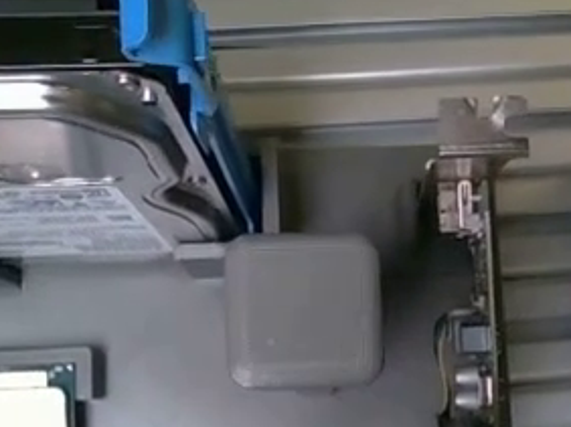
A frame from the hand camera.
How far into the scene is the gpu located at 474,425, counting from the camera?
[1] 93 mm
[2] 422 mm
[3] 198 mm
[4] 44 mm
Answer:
3
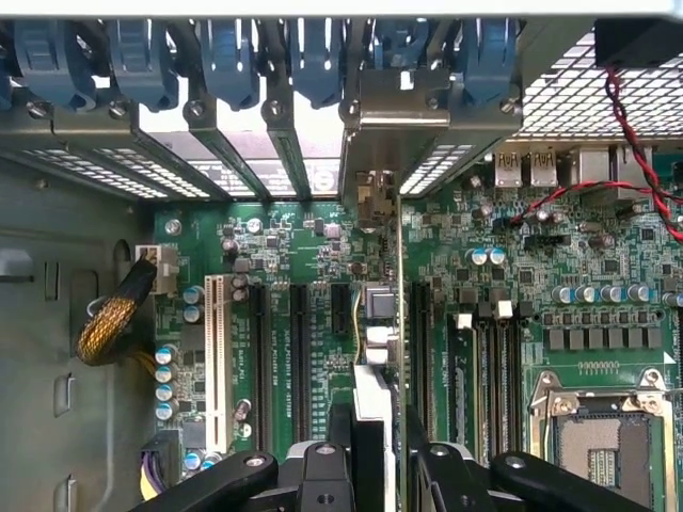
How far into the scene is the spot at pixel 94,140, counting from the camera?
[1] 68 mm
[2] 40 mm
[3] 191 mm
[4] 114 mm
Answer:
4
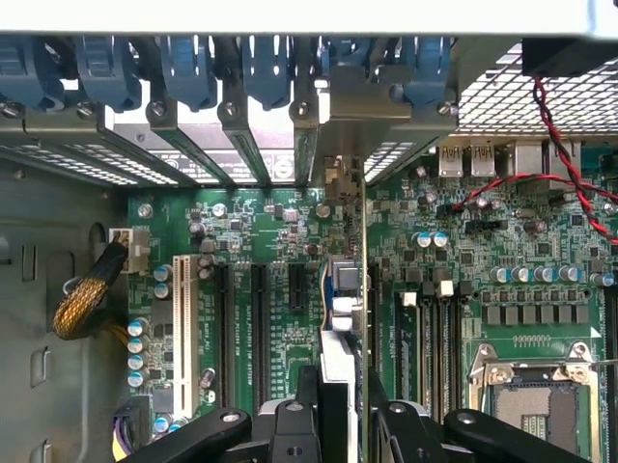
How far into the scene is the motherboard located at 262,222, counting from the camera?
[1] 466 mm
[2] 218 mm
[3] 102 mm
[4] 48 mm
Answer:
2
